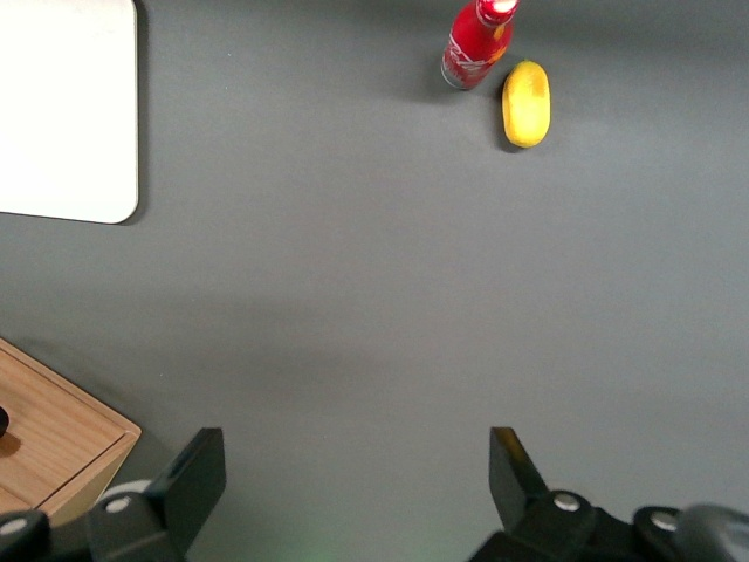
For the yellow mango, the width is 0.048 m.
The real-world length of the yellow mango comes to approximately 0.088 m.
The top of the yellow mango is 0.045 m above the table.
